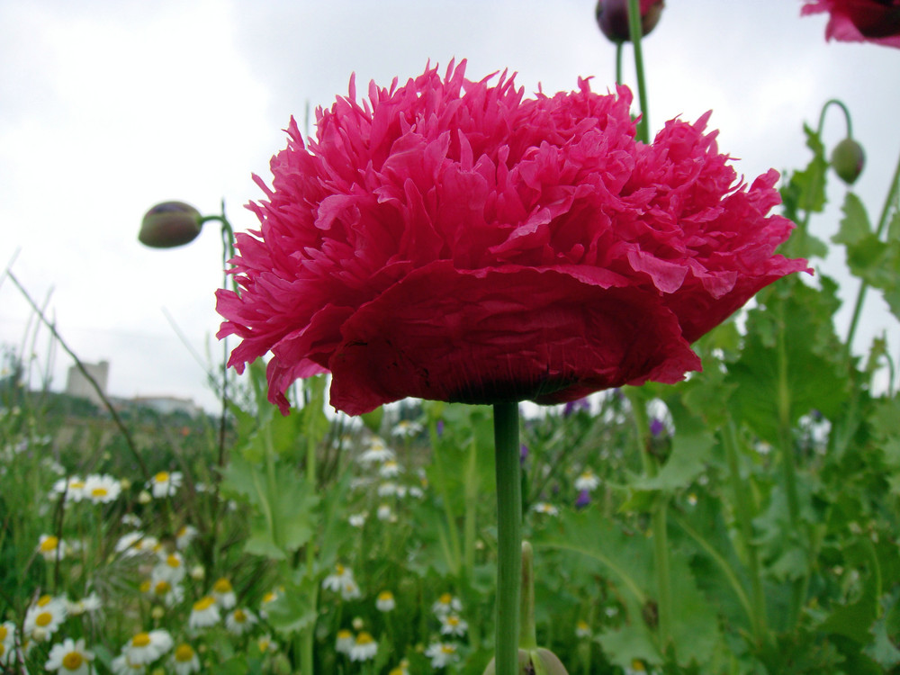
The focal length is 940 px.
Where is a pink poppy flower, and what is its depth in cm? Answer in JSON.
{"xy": [492, 247], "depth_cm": 16.7}
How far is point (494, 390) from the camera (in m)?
0.172
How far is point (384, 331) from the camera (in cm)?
17.2
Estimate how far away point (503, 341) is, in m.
0.169
